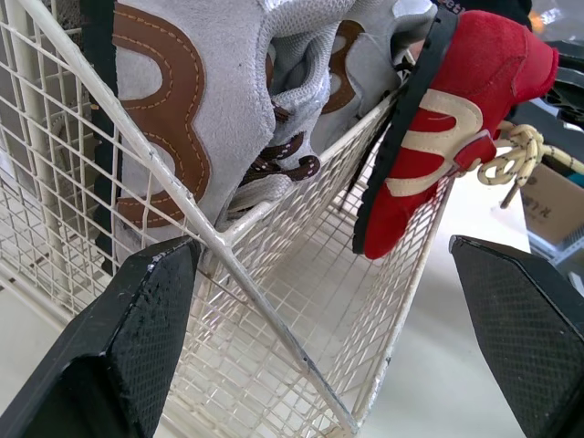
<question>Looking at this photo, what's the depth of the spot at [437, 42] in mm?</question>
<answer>~178 millimeters</answer>
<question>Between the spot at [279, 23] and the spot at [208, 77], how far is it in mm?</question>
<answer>~22 millimeters</answer>
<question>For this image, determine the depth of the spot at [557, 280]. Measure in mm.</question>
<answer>~68 millimeters</answer>
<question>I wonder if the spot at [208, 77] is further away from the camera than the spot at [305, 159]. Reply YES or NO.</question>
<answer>NO</answer>
